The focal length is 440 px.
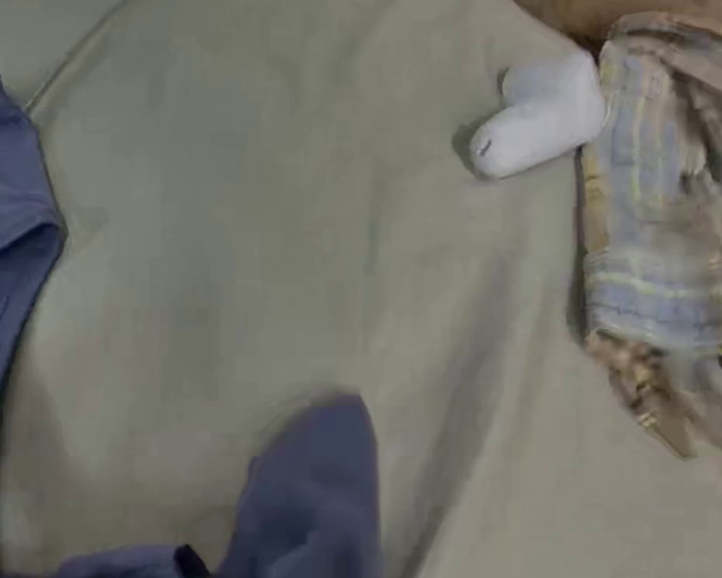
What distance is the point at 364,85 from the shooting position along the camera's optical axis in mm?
262

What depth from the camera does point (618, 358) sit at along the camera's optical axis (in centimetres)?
18.6

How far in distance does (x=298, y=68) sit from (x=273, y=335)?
18.9 centimetres

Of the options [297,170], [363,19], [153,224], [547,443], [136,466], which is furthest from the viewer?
[363,19]

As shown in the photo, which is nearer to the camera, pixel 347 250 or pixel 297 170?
pixel 347 250

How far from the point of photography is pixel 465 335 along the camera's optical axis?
18.0 centimetres

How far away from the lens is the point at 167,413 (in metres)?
0.145

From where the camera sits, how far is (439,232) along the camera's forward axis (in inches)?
8.13

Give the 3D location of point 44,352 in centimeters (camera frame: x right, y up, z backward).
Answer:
(-12.9, -1.9, -15.0)

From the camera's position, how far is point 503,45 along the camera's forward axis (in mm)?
329

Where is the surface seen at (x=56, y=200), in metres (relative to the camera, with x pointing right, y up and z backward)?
(-0.152, 0.055, -0.193)

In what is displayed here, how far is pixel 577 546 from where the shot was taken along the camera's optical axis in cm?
14.0

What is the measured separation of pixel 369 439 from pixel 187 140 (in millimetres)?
179

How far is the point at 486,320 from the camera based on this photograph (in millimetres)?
185

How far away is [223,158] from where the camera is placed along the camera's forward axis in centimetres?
21.5

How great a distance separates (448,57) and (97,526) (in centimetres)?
34.5

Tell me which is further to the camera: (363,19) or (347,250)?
(363,19)

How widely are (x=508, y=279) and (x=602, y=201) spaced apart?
3.61 inches

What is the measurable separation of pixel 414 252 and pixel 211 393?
0.105 meters

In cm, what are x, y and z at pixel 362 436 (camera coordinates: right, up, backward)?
(0.1, -5.0, -14.5)

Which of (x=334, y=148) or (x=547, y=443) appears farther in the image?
(x=334, y=148)

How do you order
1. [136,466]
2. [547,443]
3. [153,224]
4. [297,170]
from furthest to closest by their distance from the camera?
[297,170], [153,224], [547,443], [136,466]

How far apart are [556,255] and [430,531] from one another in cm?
14.6
